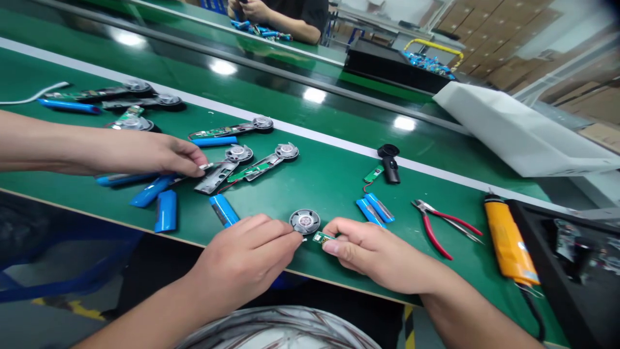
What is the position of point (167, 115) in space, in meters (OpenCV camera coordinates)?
(-0.296, -0.150, 0.303)

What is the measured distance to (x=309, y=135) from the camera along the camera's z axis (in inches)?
13.83

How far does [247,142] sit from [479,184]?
21.60 inches

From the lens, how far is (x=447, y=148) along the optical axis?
619 millimetres

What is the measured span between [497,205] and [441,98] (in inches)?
23.68

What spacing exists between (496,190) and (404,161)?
22.6 cm

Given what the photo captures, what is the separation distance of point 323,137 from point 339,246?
284 mm

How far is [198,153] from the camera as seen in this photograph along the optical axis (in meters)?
0.226

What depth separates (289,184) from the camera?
10.50 inches

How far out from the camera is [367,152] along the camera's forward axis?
0.349 meters

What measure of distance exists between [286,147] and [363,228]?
20.7 centimetres

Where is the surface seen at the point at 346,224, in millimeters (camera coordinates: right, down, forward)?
(38, 83, 180)

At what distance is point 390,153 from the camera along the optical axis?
33.8 centimetres

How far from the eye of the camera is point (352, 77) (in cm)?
68.5

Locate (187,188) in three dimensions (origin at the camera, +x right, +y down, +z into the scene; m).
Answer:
(-0.183, 0.032, 0.217)

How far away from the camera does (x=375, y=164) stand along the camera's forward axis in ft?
1.094

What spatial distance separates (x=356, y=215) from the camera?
255 millimetres
